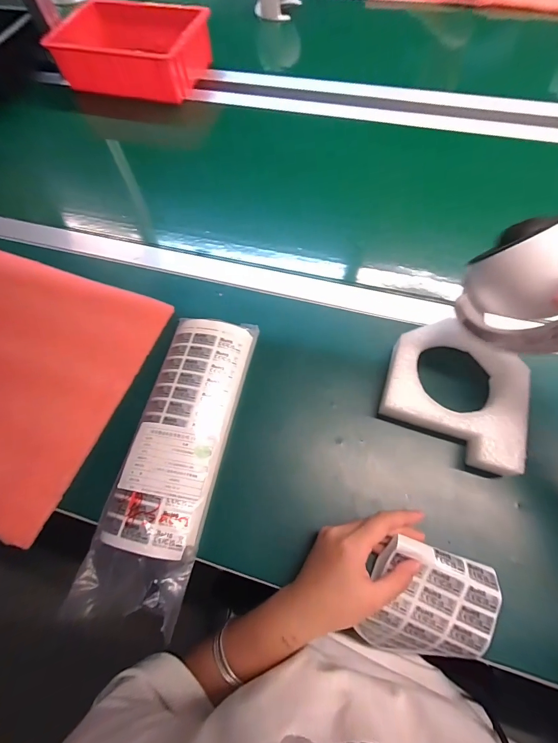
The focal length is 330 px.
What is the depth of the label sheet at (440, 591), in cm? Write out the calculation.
Edges: (371, 572), (499, 612)
Physical span ≈ 13.2 cm
Apparent span = √((499 − 371)² + (612 − 572)²) = 134 px
Depth = focal length × physical span / apparent span = 330 × 13.2 / 134 = 32.5 cm
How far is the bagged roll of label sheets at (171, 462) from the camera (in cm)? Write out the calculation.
Edges: (207, 318), (118, 617)
Physical span ≈ 36.0 cm
Apparent span = √((207 − 118)² + (617 − 318)²) = 312 px
Depth = focal length × physical span / apparent span = 330 × 36.0 / 312 = 38.1 cm
